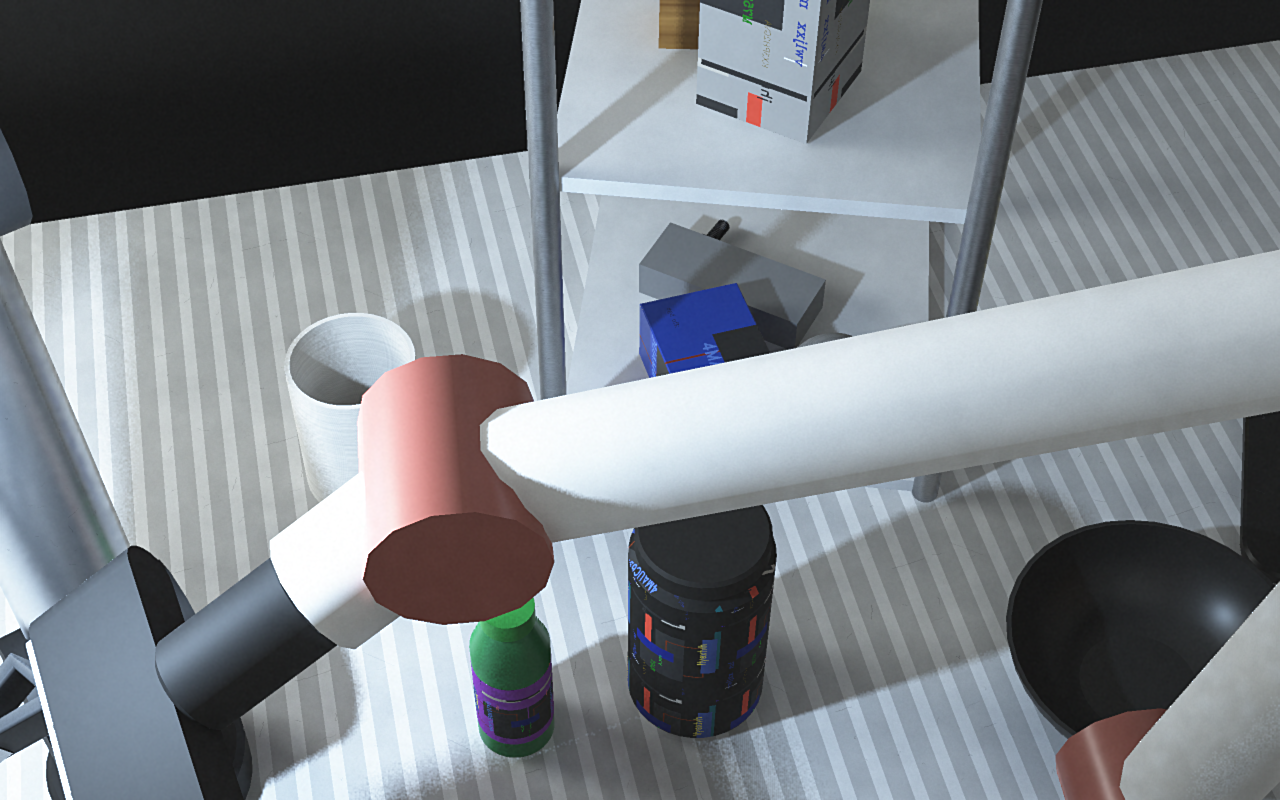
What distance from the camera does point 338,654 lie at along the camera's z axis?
109.7 cm

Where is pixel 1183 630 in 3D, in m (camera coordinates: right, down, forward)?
(0.327, 0.139, 1.105)

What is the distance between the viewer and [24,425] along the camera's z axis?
0.840 meters

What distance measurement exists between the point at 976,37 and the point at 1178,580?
0.348 metres

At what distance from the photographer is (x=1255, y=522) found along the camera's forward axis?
3.788 feet

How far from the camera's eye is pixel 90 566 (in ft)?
2.908

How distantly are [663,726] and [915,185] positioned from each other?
0.338 meters

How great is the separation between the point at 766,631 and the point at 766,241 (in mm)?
385

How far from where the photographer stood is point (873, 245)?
1313 mm

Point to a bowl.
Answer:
(1124, 618)

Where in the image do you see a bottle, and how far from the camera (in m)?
(513,682), 0.992 m

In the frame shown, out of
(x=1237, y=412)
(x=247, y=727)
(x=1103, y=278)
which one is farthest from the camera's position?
(x=1103, y=278)

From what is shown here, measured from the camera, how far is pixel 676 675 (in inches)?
39.71

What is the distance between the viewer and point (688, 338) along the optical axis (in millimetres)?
1184

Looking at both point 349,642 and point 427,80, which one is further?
point 427,80

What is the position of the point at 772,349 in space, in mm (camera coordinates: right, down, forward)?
(90, -34, 1247)

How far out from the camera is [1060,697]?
1.072 m

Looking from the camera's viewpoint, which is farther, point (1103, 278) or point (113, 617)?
point (1103, 278)

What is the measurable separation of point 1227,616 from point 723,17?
46.5cm
